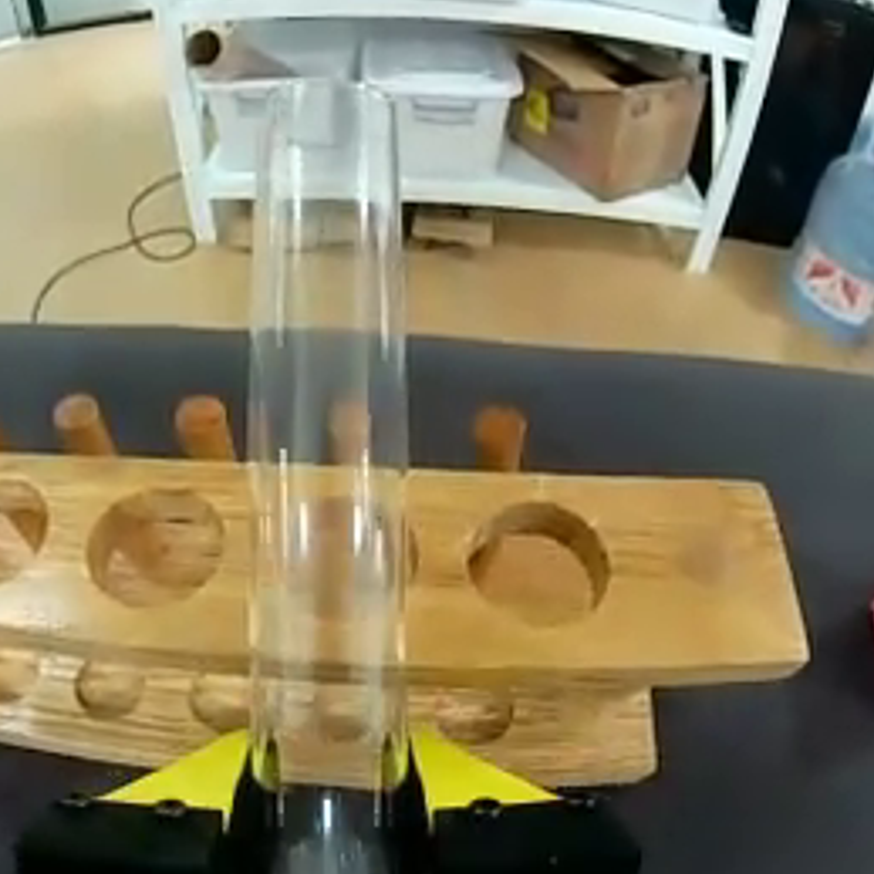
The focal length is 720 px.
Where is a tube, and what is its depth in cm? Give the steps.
Position in the image: (332, 386)
Edge pixels: (254, 664), (399, 664)
Span in pixels = 399 - 254 = 145 px
True span ≈ 1.9 cm
Distance = focal length × true span / span in pixels = 720 × 1.9 / 145 = 9.4 cm
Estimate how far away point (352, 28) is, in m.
1.378
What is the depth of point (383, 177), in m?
0.102
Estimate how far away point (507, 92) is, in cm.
120.1
